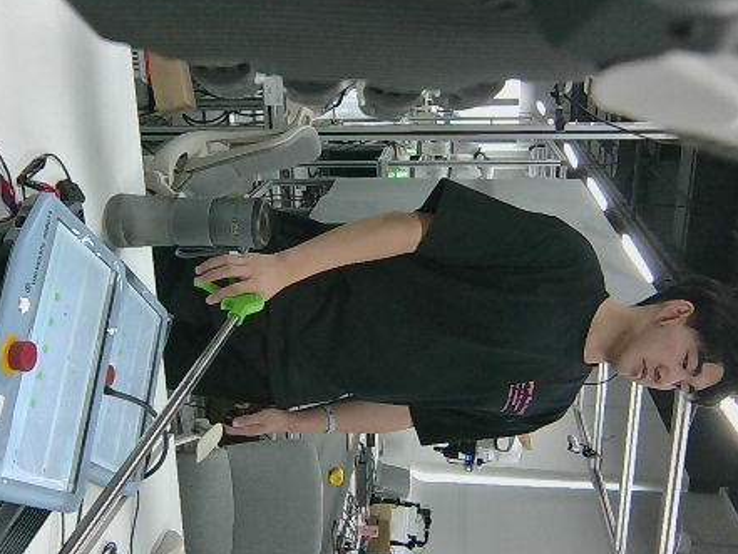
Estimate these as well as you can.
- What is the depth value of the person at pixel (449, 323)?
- 1391 mm
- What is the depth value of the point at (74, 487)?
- 823 mm
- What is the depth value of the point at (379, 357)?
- 1416 mm
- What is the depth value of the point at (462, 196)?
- 1389 mm
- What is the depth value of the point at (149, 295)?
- 1106 mm
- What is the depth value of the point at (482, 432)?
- 1528 mm
